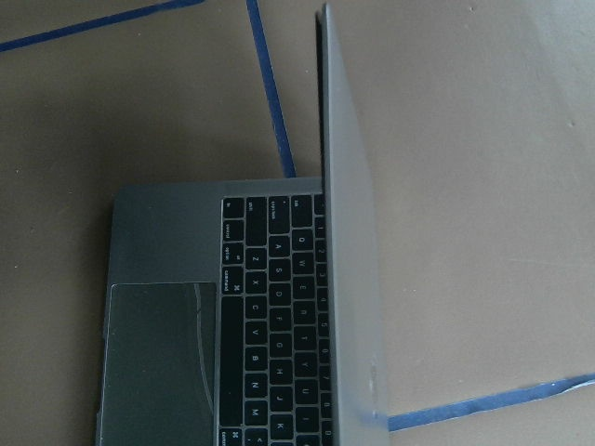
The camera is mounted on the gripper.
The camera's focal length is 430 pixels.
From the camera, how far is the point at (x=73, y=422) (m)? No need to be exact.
0.34 meters
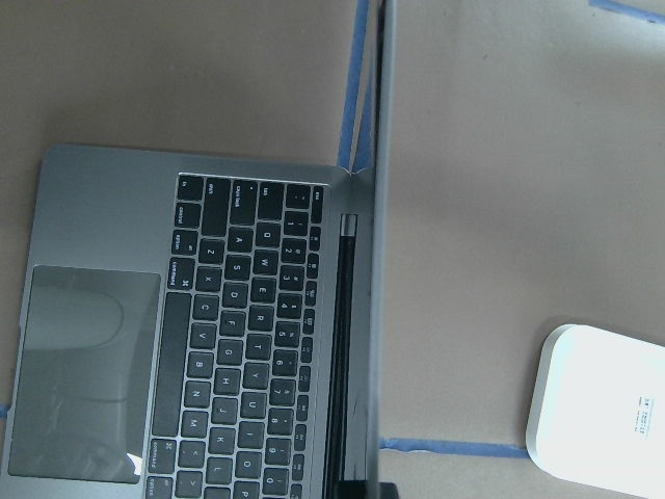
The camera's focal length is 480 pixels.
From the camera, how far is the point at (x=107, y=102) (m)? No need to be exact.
0.35 meters
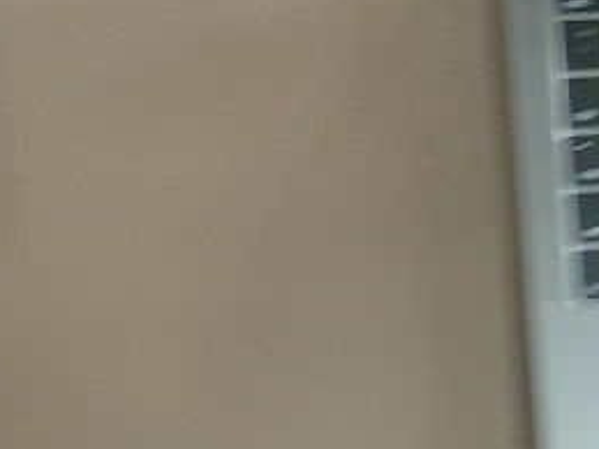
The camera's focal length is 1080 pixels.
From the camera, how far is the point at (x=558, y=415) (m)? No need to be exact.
0.37 meters
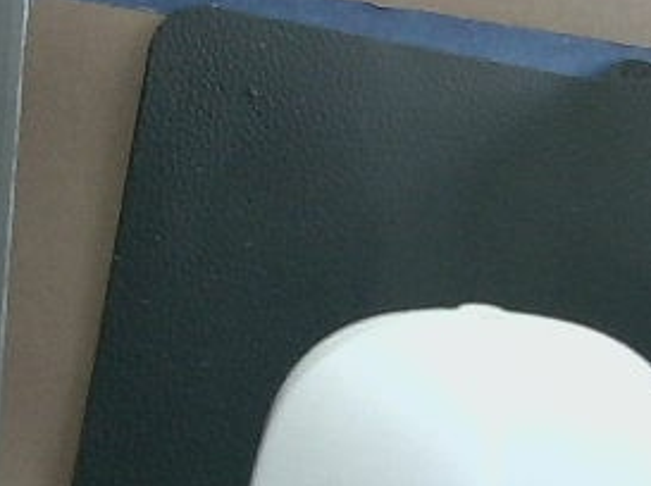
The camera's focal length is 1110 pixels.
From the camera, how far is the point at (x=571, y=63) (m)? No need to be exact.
0.26 meters
